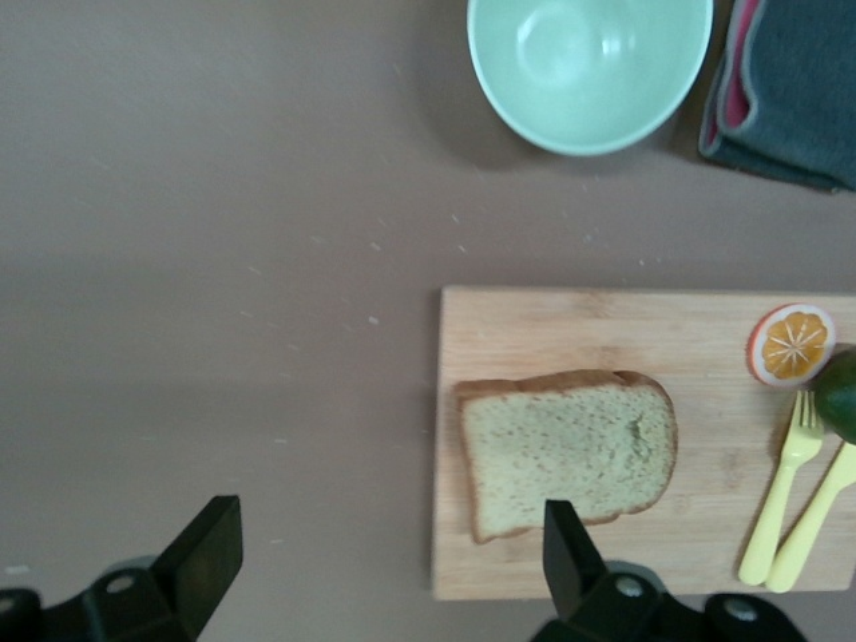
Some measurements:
Operator: Find x, y, z, in centimetres, such that the orange slice is at the fingertip point plus (x, y, z) along the camera axes x right, y up, z forward.
Robot: (24.9, 4.8, 17.5)
